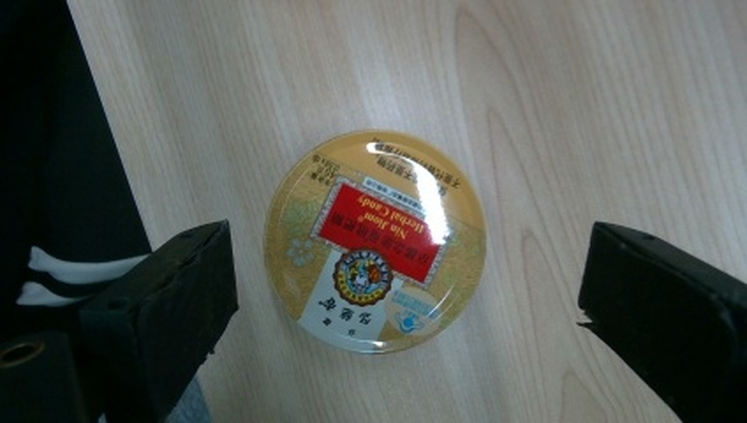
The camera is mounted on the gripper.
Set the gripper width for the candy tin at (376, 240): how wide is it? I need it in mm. approximately 68 millimetres
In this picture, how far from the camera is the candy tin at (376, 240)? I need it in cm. approximately 11.4 centimetres
